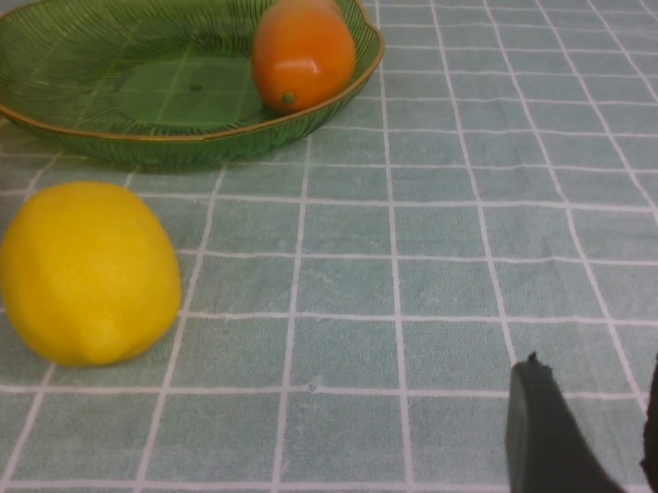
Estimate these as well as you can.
pixel [162, 314] depth estimate: 25.5 cm.
direct distance pixel [603, 70]–pixel [521, 48]: 6.5 cm.
farther target (pixel [396, 40], pixel [110, 400]): Pixel [396, 40].
nearer the camera, pixel [603, 70] or pixel [652, 311]: Pixel [652, 311].
pixel [102, 50] camera range: 46.9 cm.
viewer distance to pixel [521, 48]: 49.0 cm.
